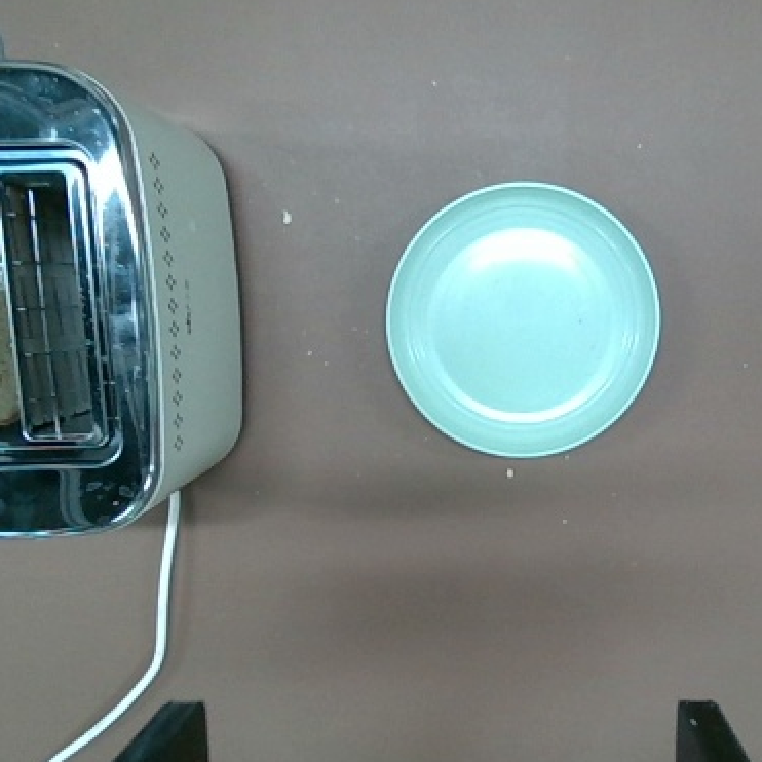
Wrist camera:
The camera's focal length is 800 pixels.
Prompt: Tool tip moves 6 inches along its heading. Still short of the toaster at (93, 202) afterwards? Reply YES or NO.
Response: YES.

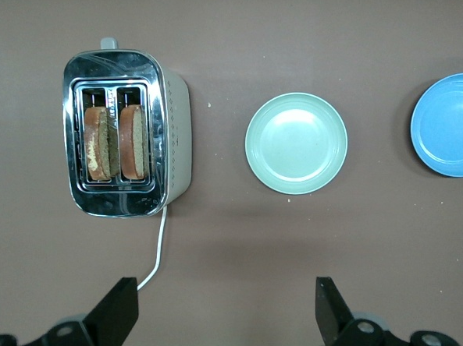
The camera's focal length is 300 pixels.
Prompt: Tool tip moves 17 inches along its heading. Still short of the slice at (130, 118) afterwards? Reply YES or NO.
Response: NO.

